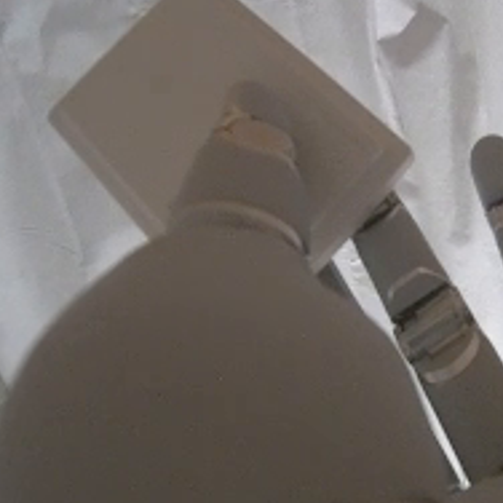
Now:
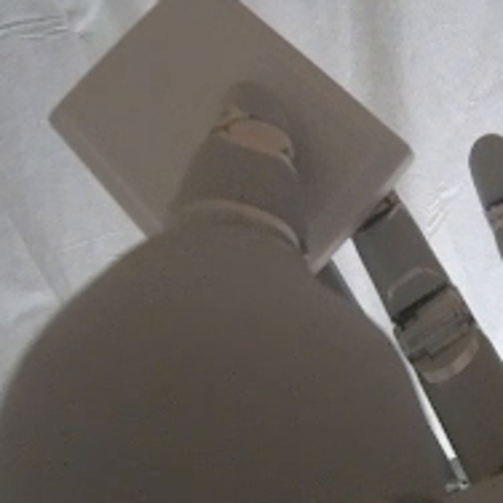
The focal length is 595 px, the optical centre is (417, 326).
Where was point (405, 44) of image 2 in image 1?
out of view
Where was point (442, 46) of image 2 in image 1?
out of view
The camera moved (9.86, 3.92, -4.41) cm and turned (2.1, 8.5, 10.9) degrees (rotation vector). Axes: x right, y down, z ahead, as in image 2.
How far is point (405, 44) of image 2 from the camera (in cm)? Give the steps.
In image 1: out of view, so can't triangulate
Depth by eye ≈ 68.1 cm
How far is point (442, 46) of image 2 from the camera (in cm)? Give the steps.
In image 1: out of view, so can't triangulate
Depth by eye ≈ 68.5 cm
